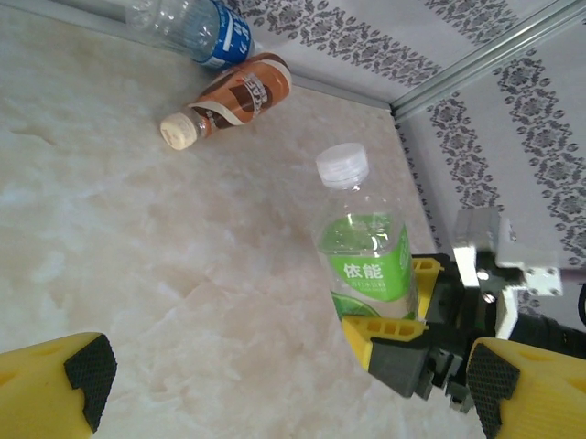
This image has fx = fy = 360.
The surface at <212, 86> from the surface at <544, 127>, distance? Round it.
22 in.

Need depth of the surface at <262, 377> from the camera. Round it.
13 in.

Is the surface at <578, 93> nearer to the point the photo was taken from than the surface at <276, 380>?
No.

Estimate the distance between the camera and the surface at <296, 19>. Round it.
18 in.

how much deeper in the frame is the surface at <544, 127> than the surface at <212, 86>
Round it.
9 in.

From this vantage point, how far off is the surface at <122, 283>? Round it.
11 in.

